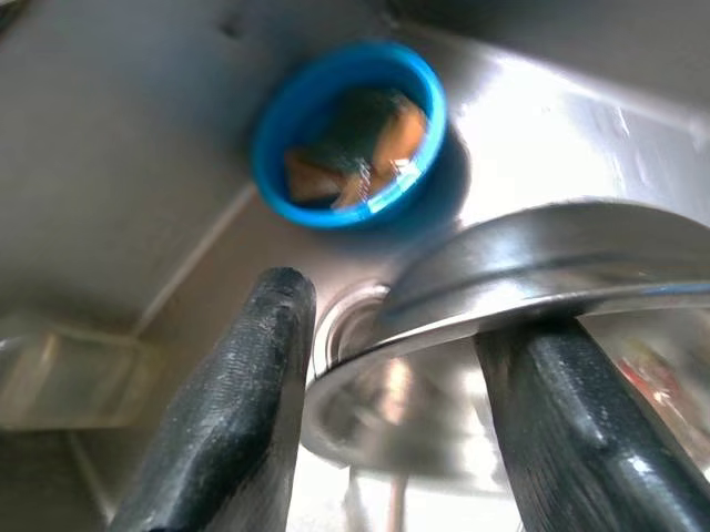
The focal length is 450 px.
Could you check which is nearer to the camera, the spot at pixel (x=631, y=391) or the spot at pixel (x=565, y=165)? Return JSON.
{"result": "spot at pixel (x=631, y=391)"}
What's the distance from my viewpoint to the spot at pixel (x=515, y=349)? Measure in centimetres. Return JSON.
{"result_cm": 7.4}
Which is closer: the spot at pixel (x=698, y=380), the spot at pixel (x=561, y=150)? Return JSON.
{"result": "spot at pixel (x=698, y=380)"}
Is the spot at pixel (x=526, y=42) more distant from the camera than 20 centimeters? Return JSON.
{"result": true}
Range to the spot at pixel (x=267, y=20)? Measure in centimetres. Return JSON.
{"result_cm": 34.8}
